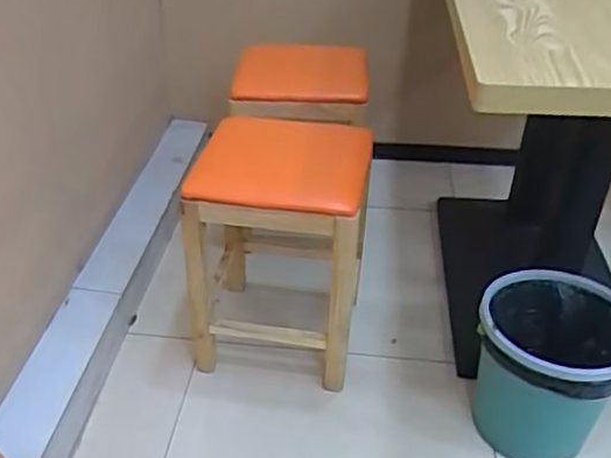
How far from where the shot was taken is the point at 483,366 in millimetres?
1389

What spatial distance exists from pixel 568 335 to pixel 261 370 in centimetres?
59.3

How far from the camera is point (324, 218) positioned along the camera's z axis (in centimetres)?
112.1

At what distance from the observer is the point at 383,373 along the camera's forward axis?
55.11 inches

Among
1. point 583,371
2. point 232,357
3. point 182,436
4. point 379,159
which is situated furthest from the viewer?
point 379,159

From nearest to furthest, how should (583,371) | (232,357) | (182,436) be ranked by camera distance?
(583,371)
(182,436)
(232,357)

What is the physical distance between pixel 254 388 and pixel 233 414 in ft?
0.256

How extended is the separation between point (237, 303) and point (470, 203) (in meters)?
0.839

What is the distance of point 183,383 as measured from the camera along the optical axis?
130.3 centimetres

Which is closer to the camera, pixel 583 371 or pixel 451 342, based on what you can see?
pixel 583 371

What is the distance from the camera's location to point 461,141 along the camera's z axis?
213.8 cm

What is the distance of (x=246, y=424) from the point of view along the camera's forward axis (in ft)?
4.103

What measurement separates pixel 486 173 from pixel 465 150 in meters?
0.098

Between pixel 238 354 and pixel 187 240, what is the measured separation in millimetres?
337

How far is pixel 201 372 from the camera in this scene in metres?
1.338

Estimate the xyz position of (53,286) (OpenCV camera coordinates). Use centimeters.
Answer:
(-47.8, 10.8, 121.9)

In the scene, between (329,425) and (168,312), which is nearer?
(329,425)

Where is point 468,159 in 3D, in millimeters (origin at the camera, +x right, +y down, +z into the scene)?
(518, -222, 2190)

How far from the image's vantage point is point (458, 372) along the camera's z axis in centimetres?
140.9

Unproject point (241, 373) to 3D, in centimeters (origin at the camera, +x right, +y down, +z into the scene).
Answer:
(-13.3, 30.1, 136.2)

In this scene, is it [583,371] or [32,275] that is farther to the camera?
[32,275]

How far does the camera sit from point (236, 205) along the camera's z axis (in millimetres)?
1115

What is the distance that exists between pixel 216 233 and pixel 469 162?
3.070ft
